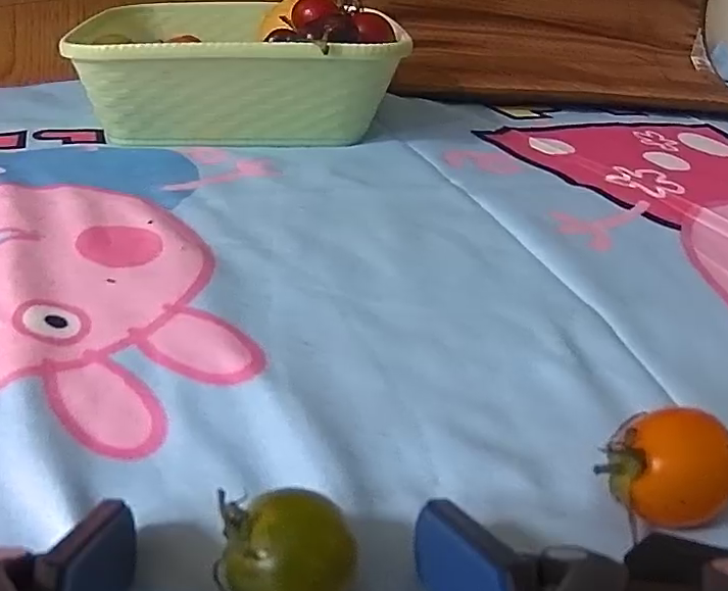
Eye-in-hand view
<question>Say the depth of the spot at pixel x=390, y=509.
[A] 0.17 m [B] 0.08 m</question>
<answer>[A] 0.17 m</answer>
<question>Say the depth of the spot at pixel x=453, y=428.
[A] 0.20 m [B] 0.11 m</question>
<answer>[A] 0.20 m</answer>
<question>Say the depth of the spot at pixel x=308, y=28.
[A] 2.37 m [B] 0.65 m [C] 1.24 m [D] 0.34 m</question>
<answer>[D] 0.34 m</answer>
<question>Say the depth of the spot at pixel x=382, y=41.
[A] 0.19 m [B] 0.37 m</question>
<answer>[B] 0.37 m</answer>
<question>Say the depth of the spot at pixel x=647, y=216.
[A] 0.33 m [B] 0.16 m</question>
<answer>[A] 0.33 m</answer>
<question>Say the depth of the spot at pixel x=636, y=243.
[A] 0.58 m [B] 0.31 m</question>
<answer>[B] 0.31 m</answer>
